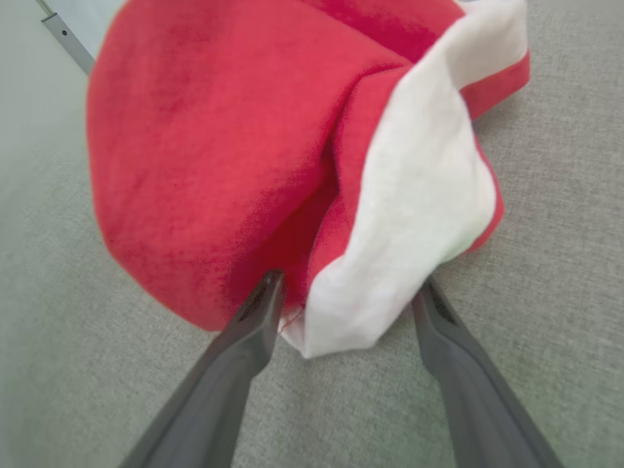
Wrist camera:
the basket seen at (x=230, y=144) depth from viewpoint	Not visible.
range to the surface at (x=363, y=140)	7.6 cm.
